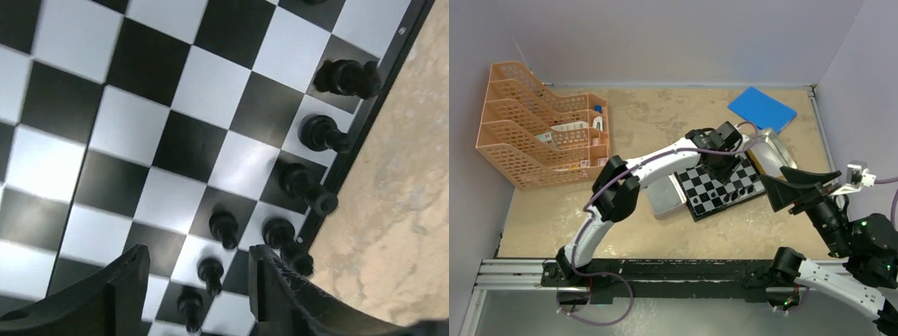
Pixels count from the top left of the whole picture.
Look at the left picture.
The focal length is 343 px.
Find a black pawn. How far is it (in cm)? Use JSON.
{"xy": [211, 274], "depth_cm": 20.0}
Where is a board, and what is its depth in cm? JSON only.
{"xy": [125, 127], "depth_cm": 16.8}
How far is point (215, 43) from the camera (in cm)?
16.2
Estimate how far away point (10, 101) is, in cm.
15.5
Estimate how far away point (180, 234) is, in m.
0.194
